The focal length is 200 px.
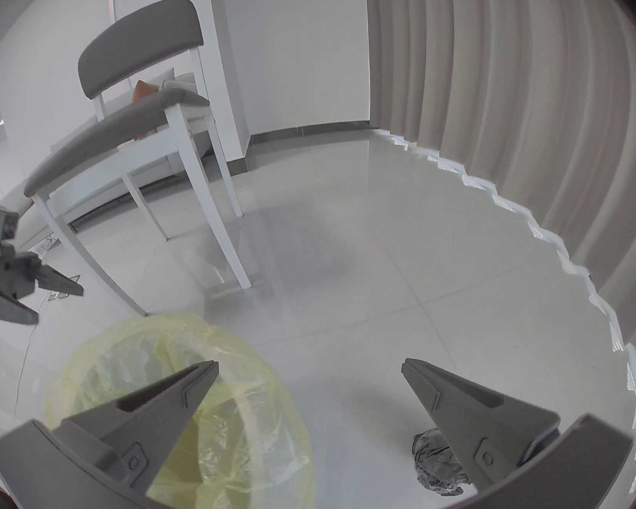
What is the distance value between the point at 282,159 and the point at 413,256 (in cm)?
104.3

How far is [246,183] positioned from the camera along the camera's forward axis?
995 millimetres

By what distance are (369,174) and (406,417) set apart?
973 millimetres

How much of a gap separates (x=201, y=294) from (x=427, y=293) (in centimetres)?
58.1

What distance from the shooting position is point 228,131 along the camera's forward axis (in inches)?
37.27

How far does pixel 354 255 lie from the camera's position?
554 mm

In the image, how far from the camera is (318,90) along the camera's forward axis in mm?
1434

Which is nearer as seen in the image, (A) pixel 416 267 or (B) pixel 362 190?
(A) pixel 416 267

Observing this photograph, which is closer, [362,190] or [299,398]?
[299,398]

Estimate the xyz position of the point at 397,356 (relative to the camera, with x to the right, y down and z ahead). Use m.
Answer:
(0.155, 0.194, 0.348)

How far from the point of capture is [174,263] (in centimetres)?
59.5

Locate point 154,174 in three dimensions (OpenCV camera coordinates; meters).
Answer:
(-0.940, -0.475, 0.911)

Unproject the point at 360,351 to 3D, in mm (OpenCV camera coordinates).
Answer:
(83, 188, 362)

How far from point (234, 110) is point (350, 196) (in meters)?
0.858

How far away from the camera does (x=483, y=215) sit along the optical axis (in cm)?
66.0

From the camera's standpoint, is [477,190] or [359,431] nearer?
[359,431]

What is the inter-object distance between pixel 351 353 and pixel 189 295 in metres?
0.450

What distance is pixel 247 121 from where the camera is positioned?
148.0 cm

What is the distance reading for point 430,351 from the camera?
34.4cm

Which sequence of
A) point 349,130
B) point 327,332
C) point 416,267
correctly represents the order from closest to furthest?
point 327,332
point 416,267
point 349,130

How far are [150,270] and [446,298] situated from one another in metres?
0.918

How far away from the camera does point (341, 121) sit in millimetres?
1645

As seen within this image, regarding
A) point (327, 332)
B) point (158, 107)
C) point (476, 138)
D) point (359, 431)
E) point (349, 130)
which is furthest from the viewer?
point (349, 130)
